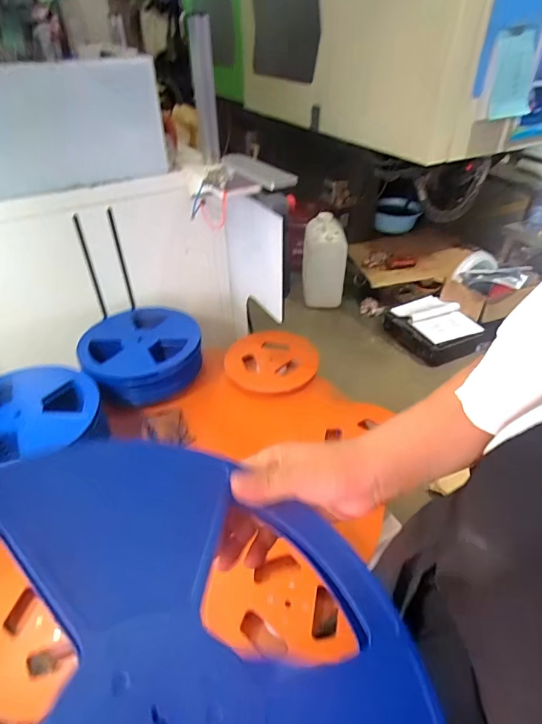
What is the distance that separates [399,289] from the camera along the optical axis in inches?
92.34

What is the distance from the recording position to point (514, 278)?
2.065 metres

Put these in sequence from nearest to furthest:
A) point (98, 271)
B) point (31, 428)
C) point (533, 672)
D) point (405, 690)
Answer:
point (533, 672) < point (405, 690) < point (31, 428) < point (98, 271)

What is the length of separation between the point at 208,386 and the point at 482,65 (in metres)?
1.448

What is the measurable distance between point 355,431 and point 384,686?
0.799 metres

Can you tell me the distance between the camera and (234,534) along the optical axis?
0.333m

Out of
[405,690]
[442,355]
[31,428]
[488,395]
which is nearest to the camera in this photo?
[405,690]

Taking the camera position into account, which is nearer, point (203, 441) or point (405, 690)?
point (405, 690)

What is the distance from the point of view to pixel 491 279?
6.728 ft

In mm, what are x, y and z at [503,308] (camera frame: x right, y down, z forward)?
(1103, -252, 2017)

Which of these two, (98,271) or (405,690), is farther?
(98,271)

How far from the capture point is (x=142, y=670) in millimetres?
207

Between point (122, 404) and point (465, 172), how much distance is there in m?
2.212

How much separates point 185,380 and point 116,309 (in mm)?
368

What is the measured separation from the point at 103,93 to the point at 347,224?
1875 mm

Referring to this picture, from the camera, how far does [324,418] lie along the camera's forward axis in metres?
1.060

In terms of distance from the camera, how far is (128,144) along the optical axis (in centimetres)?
114.1

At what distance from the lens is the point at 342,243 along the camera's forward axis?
2.178 metres

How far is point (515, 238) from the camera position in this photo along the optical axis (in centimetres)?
227.1

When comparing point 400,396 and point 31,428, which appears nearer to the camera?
point 31,428

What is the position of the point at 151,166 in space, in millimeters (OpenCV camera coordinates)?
(-338, -556, 1205)

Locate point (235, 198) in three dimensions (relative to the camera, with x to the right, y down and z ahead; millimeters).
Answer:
(-90, -417, 1082)

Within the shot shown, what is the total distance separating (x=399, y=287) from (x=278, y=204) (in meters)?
1.440
